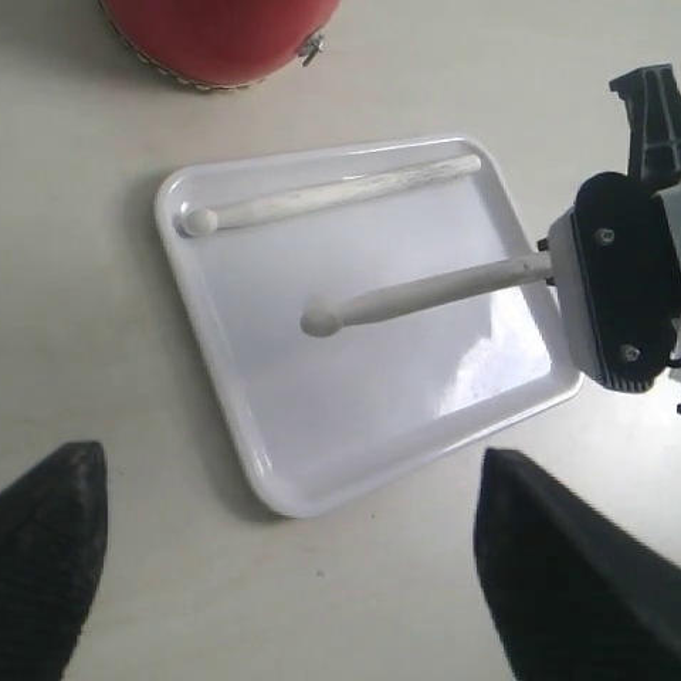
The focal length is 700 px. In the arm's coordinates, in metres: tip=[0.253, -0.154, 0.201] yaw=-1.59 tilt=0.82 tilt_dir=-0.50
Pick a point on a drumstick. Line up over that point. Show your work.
Drumstick: at (294, 202)
Where the gripper would land: (71, 536)
Error right in the image ≈ 0.104 m
Error up in the image ≈ 0.187 m
Image right, in the arm's axes = (cos(yaw), sin(yaw)) = (cos(-1.59), sin(-1.59)) = (-0.019, -1.000)
Image up, in the arm's axes = (-sin(yaw), cos(yaw)) = (1.000, -0.019)
Move = error right · image right + error up · image up = 0.104 · (-0.019, -1.000) + 0.187 · (1.000, -0.019) = (0.185, -0.108) m
New position = tip + move = (0.253, -0.154) + (0.185, -0.108) = (0.438, -0.262) m
Distance to move = √(0.185² + (-0.108)²) = 0.214 m
Lined up before the move (within 0.02 m)? 0.214 ≥ 0.02, so no
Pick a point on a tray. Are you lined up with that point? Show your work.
Tray: at (339, 414)
Where the gripper would land: (71, 536)
Error right in the image ≈ 0.136 m
Error up in the image ≈ 0.066 m
Image right, in the arm's axes = (cos(yaw), sin(yaw)) = (cos(-1.59), sin(-1.59)) = (-0.019, -1.000)
Image up, in the arm's axes = (-sin(yaw), cos(yaw)) = (1.000, -0.019)
Move = error right · image right + error up · image up = 0.136 · (-0.019, -1.000) + 0.066 · (1.000, -0.019) = (0.063, -0.137) m
New position = tip + move = (0.253, -0.154) + (0.063, -0.137) = (0.316, -0.291) m
Distance to move = √(0.063² + (-0.137)²) = 0.151 m
Lined up (within 0.02 m)? 0.151 ≥ 0.02, so no
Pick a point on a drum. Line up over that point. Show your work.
Drum: at (213, 43)
Where the gripper would land: (71, 536)
Error right in the image ≈ 0.037 m
Error up in the image ≈ 0.243 m
Image right, in the arm's axes = (cos(yaw), sin(yaw)) = (cos(-1.59), sin(-1.59)) = (-0.019, -1.000)
Image up, in the arm's axes = (-sin(yaw), cos(yaw)) = (1.000, -0.019)
Move = error right · image right + error up · image up = 0.037 · (-0.019, -1.000) + 0.243 · (1.000, -0.019) = (0.242, -0.042) m
New position = tip + move = (0.253, -0.154) + (0.242, -0.042) = (0.495, -0.196) m
Distance to move = √(0.242² + (-0.042)²) = 0.246 m
Lined up before the move (within 0.02 m)? 0.246 ≥ 0.02, so no
